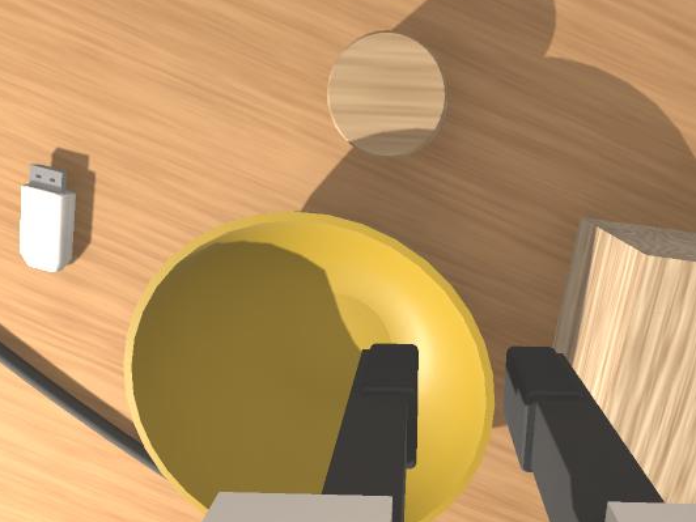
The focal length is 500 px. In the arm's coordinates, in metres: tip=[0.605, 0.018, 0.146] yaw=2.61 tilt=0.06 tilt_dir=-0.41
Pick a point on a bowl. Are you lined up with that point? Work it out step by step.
Bowl: at (288, 357)
Where the gripper would land: (457, 300)
Offset right in the picture ≈ -0.074 m
Offset up in the picture ≈ -0.045 m
Picture right, in the arm's axes = (cos(yaw), sin(yaw)) = (cos(2.61), sin(2.61)) = (-0.862, 0.507)
Picture up, in the arm's axes = (-sin(yaw), cos(yaw)) = (-0.507, -0.862)
Move = offset right × picture right + offset up × picture up = -0.074 × (-0.862, 0.507) + (-0.045) × (-0.507, -0.862) = (0.087, 0.001) m
Target = tip + move = (0.605, 0.018) + (0.087, 0.001) = (0.692, 0.019) m
Length of the move = √(0.087² + 0.001²) = 0.087 m
Lined up (within 0.02 m)? 0.087 ≥ 0.02, so no
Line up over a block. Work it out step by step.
Block: at (695, 353)
Where the gripper would land: (457, 300)
Offset right in the picture ≈ 0.067 m
Offset up in the picture ≈ -0.006 m
Picture right, in the arm's axes = (cos(yaw), sin(yaw)) = (cos(2.61), sin(2.61)) = (-0.862, 0.507)
Picture up, in the arm's axes = (-sin(yaw), cos(yaw)) = (-0.507, -0.862)
Move = offset right × picture right + offset up × picture up = 0.067 × (-0.862, 0.507) + (-0.006) × (-0.507, -0.862) = (-0.055, 0.039) m
Target = tip + move = (0.605, 0.018) + (-0.055, 0.039) = (0.550, 0.057) m
Length of the move = √((-0.055)² + 0.039²) = 0.067 m
Already lined up (within 0.02 m)? 0.067 ≥ 0.02, so no
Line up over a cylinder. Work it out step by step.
Cylinder: at (387, 94)
Where the gripper would land: (457, 300)
Offset right in the picture ≈ -0.027 m
Offset up in the picture ≈ 0.066 m
Picture right, in the arm's axes = (cos(yaw), sin(yaw)) = (cos(2.61), sin(2.61)) = (-0.862, 0.507)
Picture up, in the arm's axes = (-sin(yaw), cos(yaw)) = (-0.507, -0.862)
Move = offset right × picture right + offset up × picture up = -0.027 × (-0.862, 0.507) + 0.066 × (-0.507, -0.862) = (-0.010, -0.071) m
Target = tip + move = (0.605, 0.018) + (-0.010, -0.071) = (0.595, -0.053) m
Length of the move = √((-0.010)² + (-0.071)²) = 0.072 m
Already lined up (within 0.02 m)? 0.072 ≥ 0.02, so no
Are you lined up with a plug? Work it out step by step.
Plug: at (47, 219)
Where the gripper would land: (457, 300)
Offset right in the picture ≈ -0.174 m
Offset up in the picture ≈ 0.016 m
Picture right, in the arm's axes = (cos(yaw), sin(yaw)) = (cos(2.61), sin(2.61)) = (-0.862, 0.507)
Picture up, in the arm's axes = (-sin(yaw), cos(yaw)) = (-0.507, -0.862)
Move = offset right × picture right + offset up × picture up = -0.174 × (-0.862, 0.507) + 0.016 × (-0.507, -0.862) = (0.142, -0.102) m
Target = tip + move = (0.605, 0.018) + (0.142, -0.102) = (0.747, -0.084) m
Length of the move = √(0.142² + (-0.102)²) = 0.175 m
Lined up (within 0.02 m)? 0.175 ≥ 0.02, so no
